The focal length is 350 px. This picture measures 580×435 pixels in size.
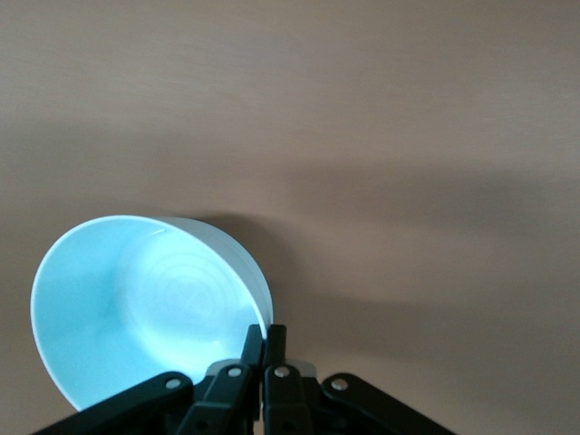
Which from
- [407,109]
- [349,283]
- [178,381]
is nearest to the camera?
[178,381]

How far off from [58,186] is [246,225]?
115 millimetres

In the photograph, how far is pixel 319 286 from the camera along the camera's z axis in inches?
7.77

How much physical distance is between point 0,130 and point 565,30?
0.976 ft

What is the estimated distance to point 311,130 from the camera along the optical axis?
0.181 m

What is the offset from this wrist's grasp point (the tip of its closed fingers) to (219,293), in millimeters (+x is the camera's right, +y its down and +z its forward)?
(-28, -20, 24)

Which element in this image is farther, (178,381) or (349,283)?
(349,283)

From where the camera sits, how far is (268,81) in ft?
0.584

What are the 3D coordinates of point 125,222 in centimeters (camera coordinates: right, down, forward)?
(-7.8, 0.2, 16.4)

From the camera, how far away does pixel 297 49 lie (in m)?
0.174

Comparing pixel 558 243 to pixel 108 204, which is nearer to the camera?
pixel 558 243

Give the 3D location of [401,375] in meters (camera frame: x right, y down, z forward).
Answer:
(0.064, 0.092, 0.204)

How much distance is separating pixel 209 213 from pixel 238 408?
118 mm

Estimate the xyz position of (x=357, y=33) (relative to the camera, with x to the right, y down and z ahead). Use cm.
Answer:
(3.2, -9.0, 16.9)

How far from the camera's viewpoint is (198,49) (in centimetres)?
17.9

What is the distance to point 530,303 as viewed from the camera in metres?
0.188

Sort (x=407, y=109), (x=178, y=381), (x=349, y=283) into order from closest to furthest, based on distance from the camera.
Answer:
(x=178, y=381) → (x=407, y=109) → (x=349, y=283)

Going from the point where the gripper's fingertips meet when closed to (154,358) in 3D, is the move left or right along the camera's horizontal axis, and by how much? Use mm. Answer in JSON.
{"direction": "left", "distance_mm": 66}

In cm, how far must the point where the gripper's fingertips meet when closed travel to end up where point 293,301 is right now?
4.0

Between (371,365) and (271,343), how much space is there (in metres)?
0.093

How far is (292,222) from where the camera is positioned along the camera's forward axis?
0.628 ft

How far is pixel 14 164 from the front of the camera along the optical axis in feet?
0.668

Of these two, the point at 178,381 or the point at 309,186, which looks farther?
the point at 309,186

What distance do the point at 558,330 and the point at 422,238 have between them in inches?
3.57

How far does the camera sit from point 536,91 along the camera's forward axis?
0.544 ft

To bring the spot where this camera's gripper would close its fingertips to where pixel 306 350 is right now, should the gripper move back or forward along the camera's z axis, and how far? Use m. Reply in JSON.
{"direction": "forward", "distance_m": 0.042}
